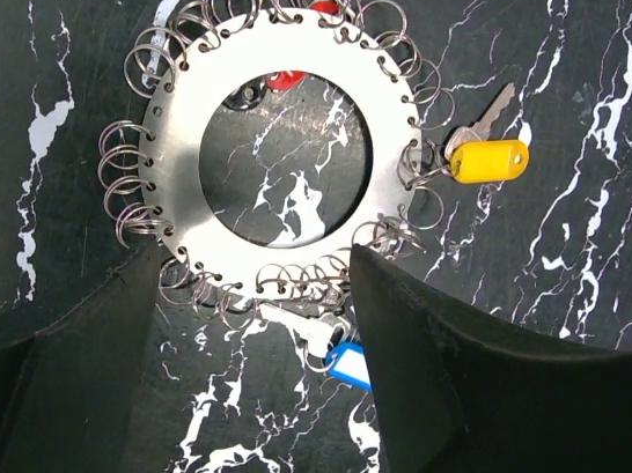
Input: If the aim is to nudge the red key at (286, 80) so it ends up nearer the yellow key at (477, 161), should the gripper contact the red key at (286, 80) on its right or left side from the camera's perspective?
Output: left
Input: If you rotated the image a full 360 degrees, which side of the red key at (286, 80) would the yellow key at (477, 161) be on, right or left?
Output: right
